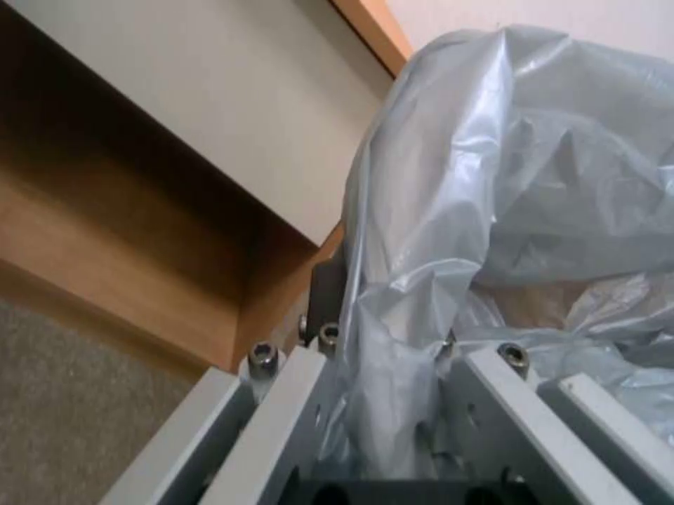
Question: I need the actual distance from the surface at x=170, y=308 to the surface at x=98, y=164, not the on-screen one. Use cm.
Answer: 20.6cm

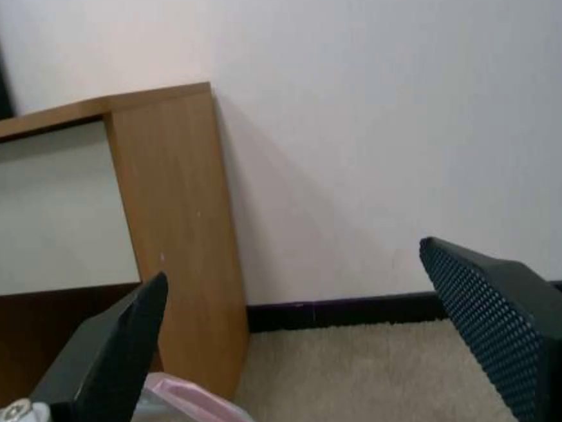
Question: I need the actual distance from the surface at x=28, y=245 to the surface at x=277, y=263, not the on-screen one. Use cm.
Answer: 45.1cm

